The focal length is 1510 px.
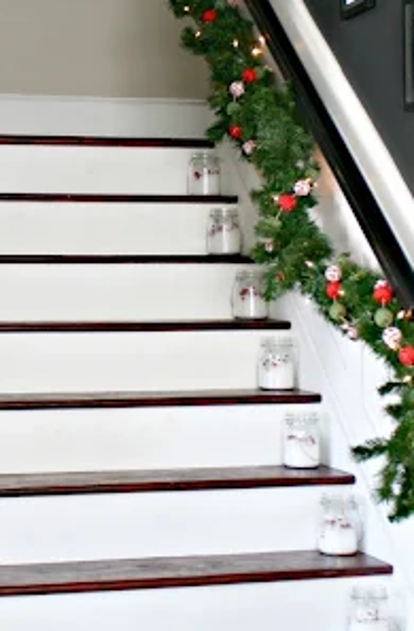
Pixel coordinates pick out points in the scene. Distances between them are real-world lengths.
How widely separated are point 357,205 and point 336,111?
412 mm

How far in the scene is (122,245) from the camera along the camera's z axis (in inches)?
176

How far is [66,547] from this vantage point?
3.62m

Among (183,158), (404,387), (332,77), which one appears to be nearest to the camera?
(404,387)

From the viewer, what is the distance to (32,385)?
3.98 metres

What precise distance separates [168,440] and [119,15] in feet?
7.37

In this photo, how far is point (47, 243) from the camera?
14.4ft

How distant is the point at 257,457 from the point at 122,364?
1.43 ft

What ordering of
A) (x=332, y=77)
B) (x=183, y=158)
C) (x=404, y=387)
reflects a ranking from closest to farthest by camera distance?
1. (x=404, y=387)
2. (x=332, y=77)
3. (x=183, y=158)

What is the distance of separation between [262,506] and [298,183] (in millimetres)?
844

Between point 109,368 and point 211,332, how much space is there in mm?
295

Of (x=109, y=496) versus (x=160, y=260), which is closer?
(x=109, y=496)

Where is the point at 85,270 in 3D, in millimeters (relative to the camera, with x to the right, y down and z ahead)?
(-338, -124, 4224)

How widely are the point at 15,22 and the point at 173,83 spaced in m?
0.63

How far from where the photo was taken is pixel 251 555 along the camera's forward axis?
371 centimetres

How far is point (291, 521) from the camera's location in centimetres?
378

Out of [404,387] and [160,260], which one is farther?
[160,260]

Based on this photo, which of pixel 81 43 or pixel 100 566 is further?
pixel 81 43

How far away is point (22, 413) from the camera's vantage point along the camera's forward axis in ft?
12.4

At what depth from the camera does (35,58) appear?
18.1 feet

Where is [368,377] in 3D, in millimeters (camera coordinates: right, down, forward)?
(391, 148, 3721)

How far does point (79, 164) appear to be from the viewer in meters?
4.71

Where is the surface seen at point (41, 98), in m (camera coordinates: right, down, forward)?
(-0.60, -0.79, 5.45)
